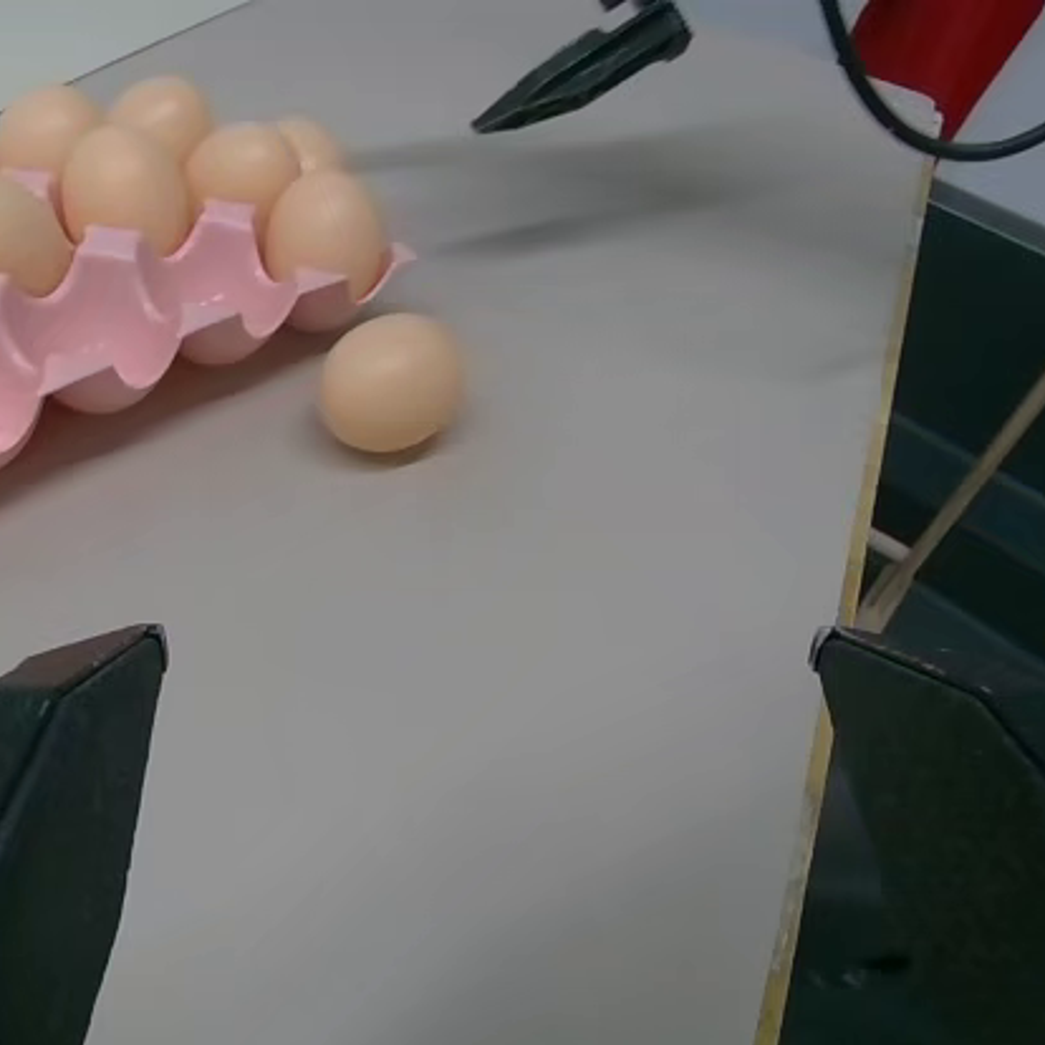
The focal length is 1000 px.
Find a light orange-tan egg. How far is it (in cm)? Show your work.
Location: (124, 177)
Edge pixels: (61, 176), (190, 199)
Span in the image = √((190 − 61)² + (199 − 176)²) = 131 px
Real span ≈ 4.0 cm
Distance from the camera = focal length × real span ÷ span in the image = 1000 × 4.0 ÷ 131 = 30.5 cm
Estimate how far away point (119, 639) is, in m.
0.094
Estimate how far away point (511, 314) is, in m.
0.367
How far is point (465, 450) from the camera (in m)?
0.310
